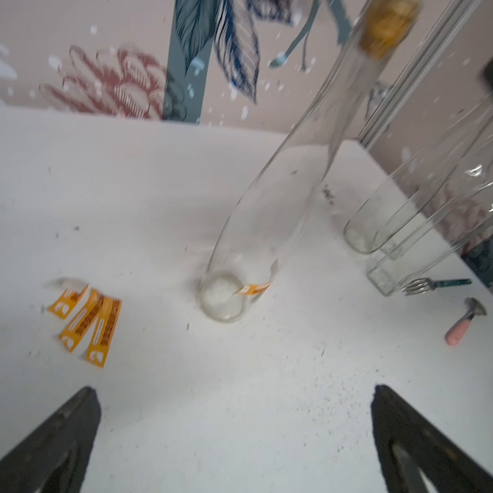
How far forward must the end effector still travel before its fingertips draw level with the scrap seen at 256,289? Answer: 7.0 in
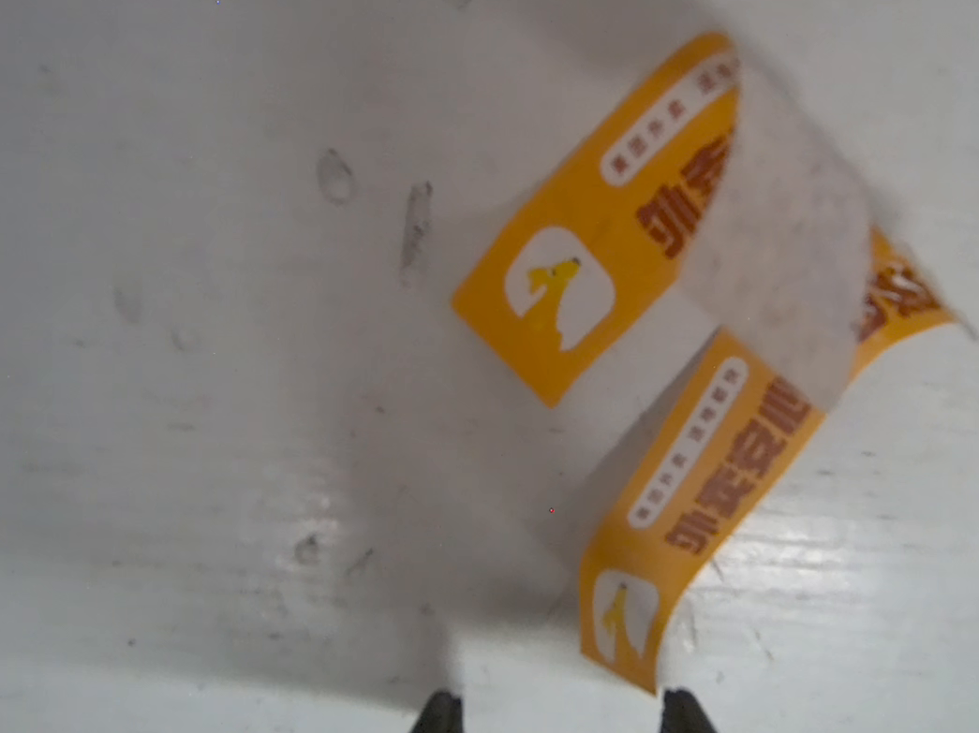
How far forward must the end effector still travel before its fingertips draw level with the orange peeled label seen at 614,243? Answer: 0.5 in
